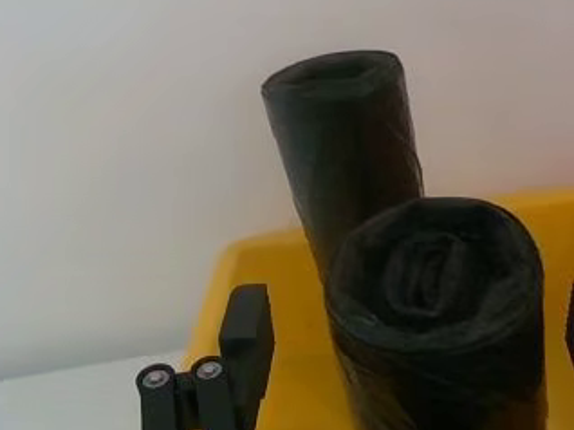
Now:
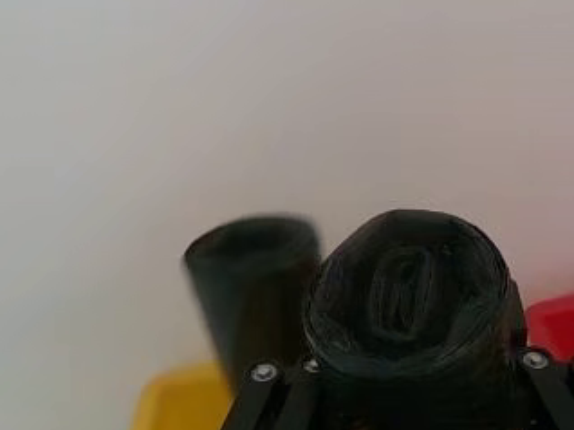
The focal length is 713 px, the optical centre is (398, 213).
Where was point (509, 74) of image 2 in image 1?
out of view
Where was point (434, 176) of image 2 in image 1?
[523, 34]
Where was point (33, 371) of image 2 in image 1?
[119, 237]
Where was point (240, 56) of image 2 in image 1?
out of view
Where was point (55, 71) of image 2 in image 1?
out of view
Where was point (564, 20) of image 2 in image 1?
out of view
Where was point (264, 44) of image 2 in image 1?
out of view
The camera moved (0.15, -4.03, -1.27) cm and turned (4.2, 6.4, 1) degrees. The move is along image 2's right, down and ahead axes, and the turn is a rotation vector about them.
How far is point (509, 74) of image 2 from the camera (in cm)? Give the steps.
Match in image 1: out of view, so can't triangulate
Depth by eye ≈ 32.8 cm
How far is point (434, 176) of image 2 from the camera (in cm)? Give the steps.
Match in image 1: (523, 34)
Lens distortion: small
With the camera's turn undone = (523, 34) rotated by (-4.2, -6.4, -1) degrees = (438, 89)
Disparity in y = 89 − 176 = -87 px
Pixels from centre = 89 − 213 = -124 px
Depth = (focal length × move down − pixels from centre × move ahead) ÷ disparity = (713 × (-4.03) − (-124) × (-1.27)) ÷ (-87) = (-2873.39 − 157.48) ÷ (-87) = -3030.87 ÷ (-87) = 34.8 cm
